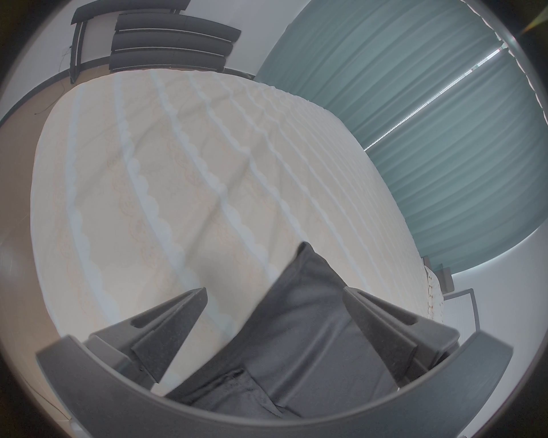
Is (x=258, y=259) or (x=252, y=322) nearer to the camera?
(x=252, y=322)

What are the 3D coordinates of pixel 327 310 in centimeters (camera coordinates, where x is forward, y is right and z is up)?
(18.0, 7.6, -12.7)

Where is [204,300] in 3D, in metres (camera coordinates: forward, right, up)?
(0.090, -0.048, -0.057)

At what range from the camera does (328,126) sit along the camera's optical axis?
0.607 meters

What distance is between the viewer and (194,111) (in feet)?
0.646

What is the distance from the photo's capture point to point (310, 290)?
17.9cm

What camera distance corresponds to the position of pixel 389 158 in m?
1.082

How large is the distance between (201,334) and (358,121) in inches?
65.84

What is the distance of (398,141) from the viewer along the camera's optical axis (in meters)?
0.964

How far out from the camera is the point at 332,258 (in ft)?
0.783

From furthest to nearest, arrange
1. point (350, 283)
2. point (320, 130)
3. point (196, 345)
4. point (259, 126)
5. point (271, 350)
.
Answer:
point (320, 130), point (259, 126), point (350, 283), point (271, 350), point (196, 345)

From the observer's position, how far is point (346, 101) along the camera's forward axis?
109.8 centimetres

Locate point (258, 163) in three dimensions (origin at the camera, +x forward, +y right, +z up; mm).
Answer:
(228, -24, 88)

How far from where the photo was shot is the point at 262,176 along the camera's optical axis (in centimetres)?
22.1

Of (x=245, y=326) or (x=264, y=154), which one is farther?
(x=264, y=154)

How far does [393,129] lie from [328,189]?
1332mm

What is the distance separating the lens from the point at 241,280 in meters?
0.146

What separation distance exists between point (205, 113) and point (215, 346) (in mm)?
325

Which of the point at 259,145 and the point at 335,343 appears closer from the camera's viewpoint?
the point at 335,343

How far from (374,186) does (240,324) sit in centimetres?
77.6

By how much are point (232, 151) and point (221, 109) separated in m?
0.117

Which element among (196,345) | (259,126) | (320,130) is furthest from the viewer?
(320,130)

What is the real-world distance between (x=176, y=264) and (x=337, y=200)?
327 mm
